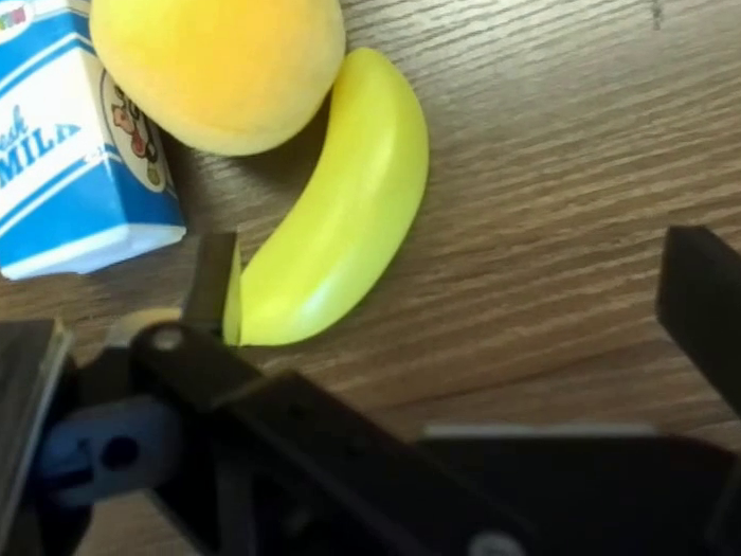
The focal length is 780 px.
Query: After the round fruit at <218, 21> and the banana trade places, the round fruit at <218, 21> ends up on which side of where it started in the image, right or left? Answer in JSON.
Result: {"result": "right"}
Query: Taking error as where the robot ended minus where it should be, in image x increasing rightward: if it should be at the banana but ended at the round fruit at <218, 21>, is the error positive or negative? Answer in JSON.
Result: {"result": "negative"}
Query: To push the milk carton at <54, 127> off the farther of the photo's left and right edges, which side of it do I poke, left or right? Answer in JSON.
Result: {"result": "left"}
